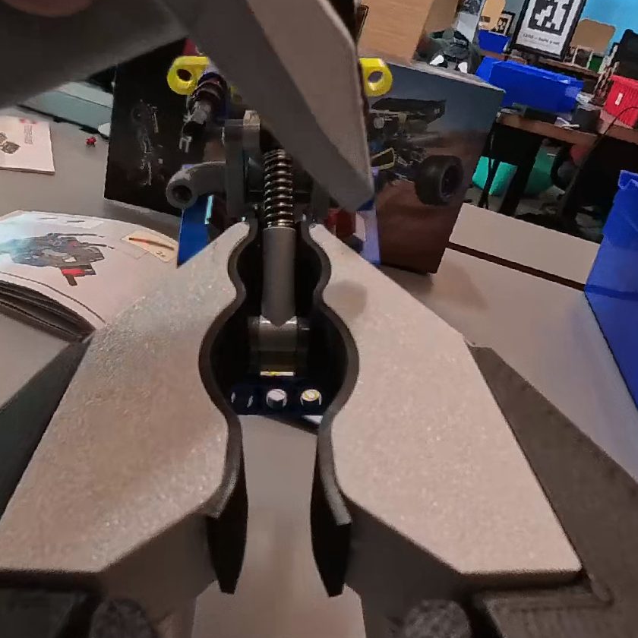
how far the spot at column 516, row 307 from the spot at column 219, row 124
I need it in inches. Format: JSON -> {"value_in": 14.5}
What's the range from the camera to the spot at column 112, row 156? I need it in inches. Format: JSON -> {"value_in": 16.7}
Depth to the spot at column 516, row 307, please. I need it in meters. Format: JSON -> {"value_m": 0.468}
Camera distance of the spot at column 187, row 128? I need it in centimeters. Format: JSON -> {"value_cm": 14.3}
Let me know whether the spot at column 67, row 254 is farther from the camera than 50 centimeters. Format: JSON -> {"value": false}
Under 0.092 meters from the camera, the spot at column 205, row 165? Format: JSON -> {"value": false}
